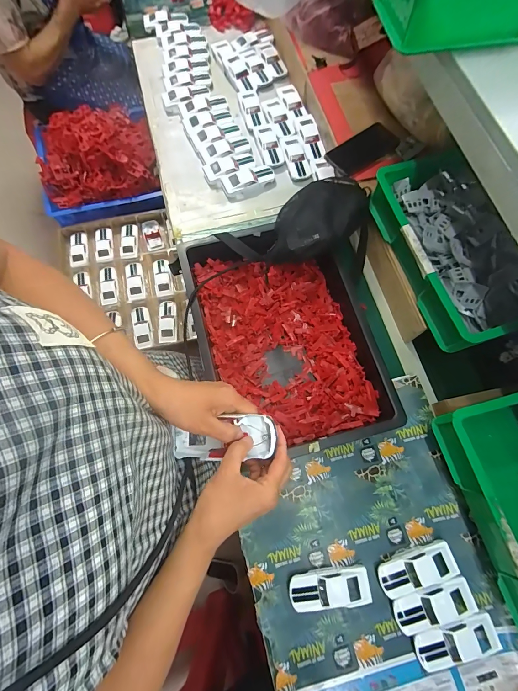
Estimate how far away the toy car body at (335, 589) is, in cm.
53.4
